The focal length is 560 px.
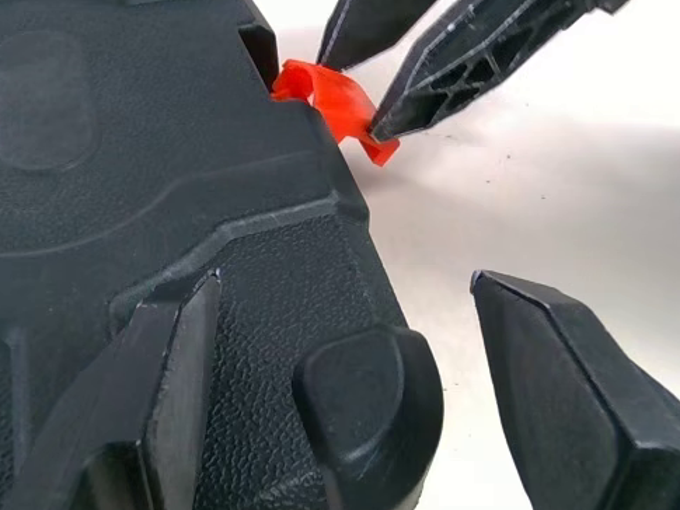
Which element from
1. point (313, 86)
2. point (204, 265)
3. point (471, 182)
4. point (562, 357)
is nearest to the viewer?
point (562, 357)

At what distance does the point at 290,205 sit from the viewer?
123 mm

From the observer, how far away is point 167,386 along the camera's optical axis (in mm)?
68

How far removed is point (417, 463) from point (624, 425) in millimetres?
35

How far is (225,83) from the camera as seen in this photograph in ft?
0.470

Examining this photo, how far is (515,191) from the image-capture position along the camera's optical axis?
0.211 metres

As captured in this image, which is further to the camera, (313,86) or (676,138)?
(676,138)

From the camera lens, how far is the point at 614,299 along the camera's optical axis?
0.605 ft

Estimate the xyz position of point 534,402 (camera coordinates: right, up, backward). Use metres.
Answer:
(0.029, -0.022, -0.083)

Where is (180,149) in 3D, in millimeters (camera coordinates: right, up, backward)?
(-38, 25, -129)

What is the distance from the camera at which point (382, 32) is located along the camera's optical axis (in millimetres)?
193

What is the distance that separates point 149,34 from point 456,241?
11.7cm

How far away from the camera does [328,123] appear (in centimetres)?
15.6

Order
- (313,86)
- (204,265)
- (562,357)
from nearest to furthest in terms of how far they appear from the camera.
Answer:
(562,357) < (204,265) < (313,86)

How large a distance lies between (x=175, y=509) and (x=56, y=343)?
0.144 ft

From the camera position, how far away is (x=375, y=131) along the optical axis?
0.163 m

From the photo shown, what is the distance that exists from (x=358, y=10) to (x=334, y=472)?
15.3cm

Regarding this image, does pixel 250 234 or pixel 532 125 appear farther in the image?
pixel 532 125

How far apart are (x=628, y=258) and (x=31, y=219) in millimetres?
185

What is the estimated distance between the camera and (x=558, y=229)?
201mm

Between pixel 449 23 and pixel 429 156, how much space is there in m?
0.074

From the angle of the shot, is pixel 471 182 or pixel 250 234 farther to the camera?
pixel 471 182

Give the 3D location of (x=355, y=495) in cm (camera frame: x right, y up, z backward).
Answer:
(0.2, -3.8, -8.6)
